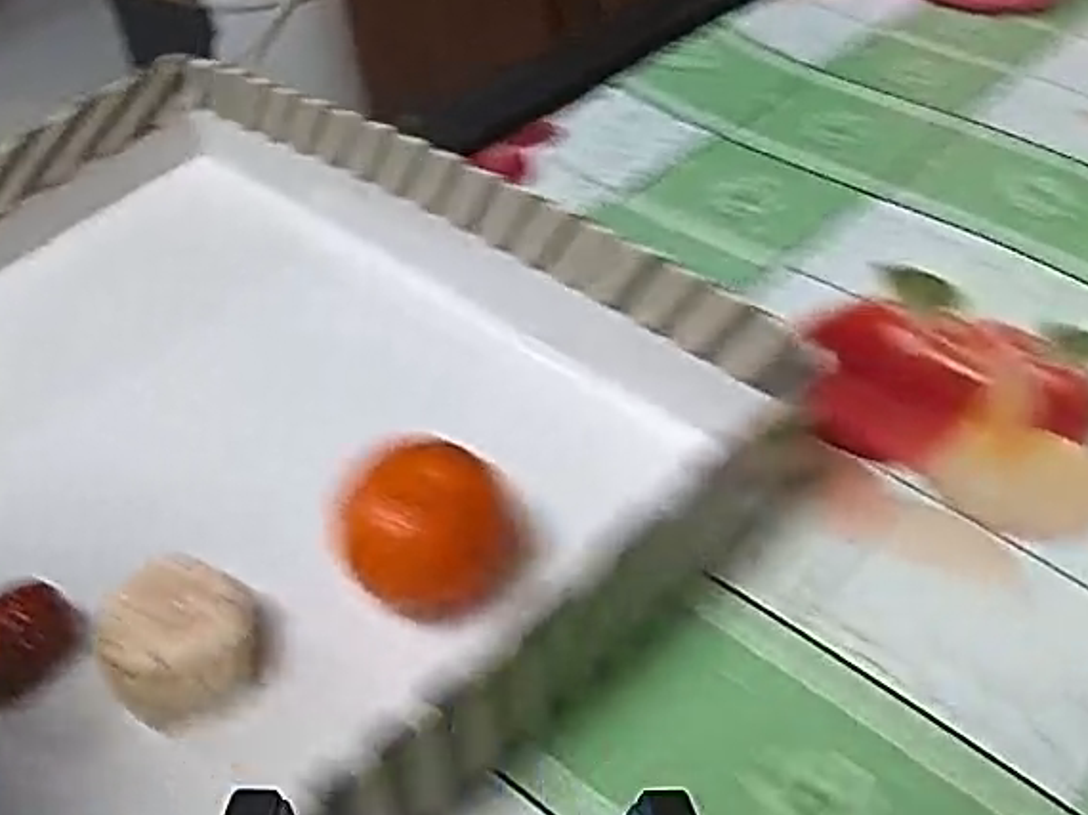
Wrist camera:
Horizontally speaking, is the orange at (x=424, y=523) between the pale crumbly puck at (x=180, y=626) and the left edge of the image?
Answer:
No
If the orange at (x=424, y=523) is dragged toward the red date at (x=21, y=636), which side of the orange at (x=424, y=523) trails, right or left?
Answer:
Right
